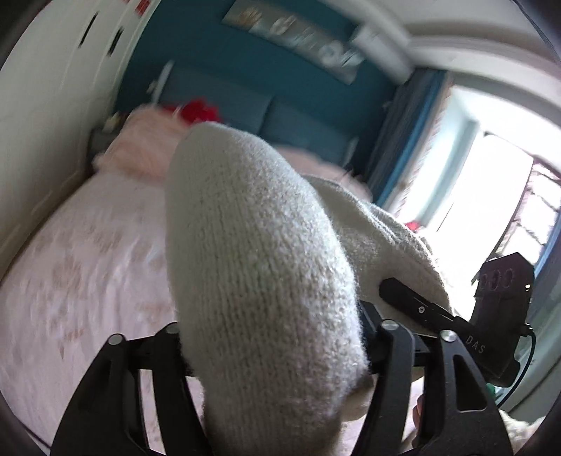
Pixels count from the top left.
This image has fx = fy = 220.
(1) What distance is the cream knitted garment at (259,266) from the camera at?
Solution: 6.5 centimetres.
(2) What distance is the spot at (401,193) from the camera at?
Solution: 201.8 centimetres.
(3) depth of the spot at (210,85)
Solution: 136.1 centimetres.
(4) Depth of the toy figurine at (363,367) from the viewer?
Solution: Can't see any toy figurine.
